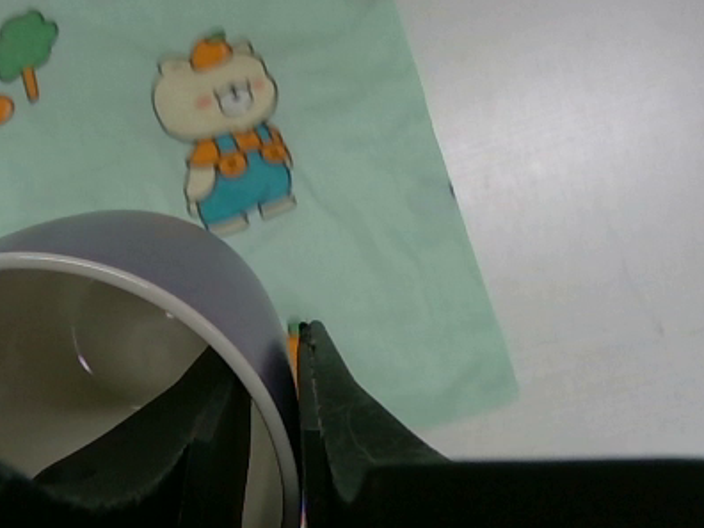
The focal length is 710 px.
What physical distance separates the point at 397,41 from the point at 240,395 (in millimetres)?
315

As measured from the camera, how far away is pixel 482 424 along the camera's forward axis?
373mm

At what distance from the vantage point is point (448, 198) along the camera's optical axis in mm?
382

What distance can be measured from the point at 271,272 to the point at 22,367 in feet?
0.770

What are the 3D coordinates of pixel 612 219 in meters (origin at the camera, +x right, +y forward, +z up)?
(0.134, 0.373, 0.023)

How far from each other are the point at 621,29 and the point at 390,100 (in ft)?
0.418

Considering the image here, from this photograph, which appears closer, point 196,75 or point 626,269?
point 626,269

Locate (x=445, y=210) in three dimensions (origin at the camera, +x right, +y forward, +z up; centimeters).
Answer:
(5.0, 38.2, 2.9)

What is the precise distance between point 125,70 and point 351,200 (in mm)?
160

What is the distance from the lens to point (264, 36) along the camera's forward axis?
1.317ft

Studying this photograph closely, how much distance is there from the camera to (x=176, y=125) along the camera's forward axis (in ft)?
1.321

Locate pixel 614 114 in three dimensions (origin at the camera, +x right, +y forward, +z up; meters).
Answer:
(0.137, 0.377, 0.079)

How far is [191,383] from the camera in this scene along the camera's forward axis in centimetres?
10.4

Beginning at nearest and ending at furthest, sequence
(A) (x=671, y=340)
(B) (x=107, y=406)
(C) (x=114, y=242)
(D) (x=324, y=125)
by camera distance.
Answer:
(C) (x=114, y=242) → (B) (x=107, y=406) → (A) (x=671, y=340) → (D) (x=324, y=125)

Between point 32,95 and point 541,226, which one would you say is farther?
point 32,95

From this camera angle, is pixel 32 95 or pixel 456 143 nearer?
pixel 456 143

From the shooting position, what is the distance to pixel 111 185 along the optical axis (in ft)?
1.332

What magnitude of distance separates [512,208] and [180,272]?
0.285m

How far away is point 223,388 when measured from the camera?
10.3 cm

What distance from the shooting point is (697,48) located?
37.5 centimetres

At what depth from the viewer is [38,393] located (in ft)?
0.530

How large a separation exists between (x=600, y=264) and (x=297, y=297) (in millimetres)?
159

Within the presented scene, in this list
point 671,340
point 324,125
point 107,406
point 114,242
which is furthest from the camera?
point 324,125
